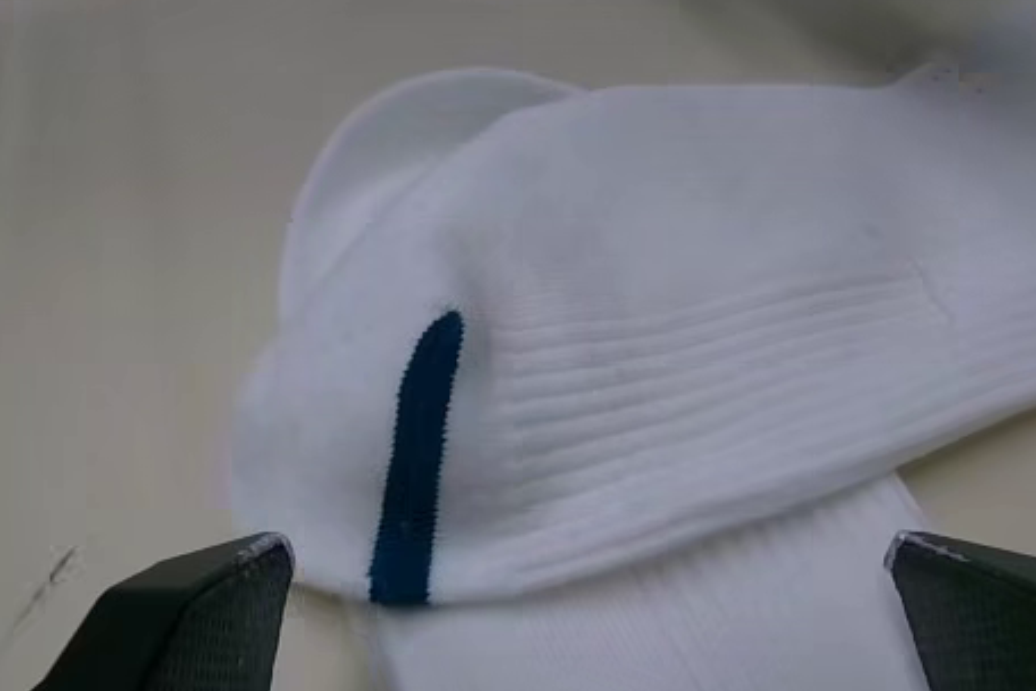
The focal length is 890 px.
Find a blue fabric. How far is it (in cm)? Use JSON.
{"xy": [414, 473], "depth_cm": 12.1}
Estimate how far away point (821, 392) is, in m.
0.130
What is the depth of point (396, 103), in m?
0.189
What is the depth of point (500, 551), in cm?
12.1
